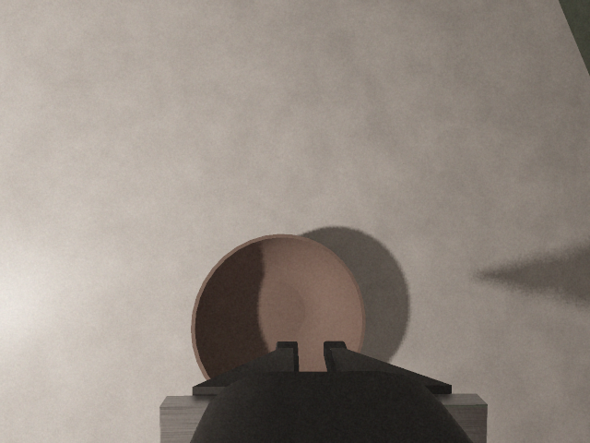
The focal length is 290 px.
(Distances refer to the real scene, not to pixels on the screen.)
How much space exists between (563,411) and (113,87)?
1.944ft

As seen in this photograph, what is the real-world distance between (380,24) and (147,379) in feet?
1.490

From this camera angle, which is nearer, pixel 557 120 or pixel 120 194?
pixel 120 194

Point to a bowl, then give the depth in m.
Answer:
(276, 305), 0.287 m

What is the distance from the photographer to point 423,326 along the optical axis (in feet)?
1.034

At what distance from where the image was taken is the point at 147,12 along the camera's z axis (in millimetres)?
307

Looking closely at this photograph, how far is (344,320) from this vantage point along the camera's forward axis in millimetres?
274

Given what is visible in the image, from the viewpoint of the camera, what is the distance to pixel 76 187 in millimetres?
273

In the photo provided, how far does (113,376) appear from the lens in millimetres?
259

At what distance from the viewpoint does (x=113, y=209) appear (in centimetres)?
27.7

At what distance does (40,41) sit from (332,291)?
14.57 inches

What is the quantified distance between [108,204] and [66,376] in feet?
0.497

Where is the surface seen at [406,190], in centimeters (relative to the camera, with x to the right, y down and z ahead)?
(12.5, -3.5, 33.2)

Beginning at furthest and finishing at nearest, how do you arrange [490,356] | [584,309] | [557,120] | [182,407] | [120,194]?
[557,120]
[584,309]
[490,356]
[120,194]
[182,407]

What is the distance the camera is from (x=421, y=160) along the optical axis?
13.43 inches

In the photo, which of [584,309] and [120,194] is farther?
[584,309]

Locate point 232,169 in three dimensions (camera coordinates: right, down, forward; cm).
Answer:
(-6.4, -5.3, 30.1)

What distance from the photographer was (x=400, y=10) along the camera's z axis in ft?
1.192
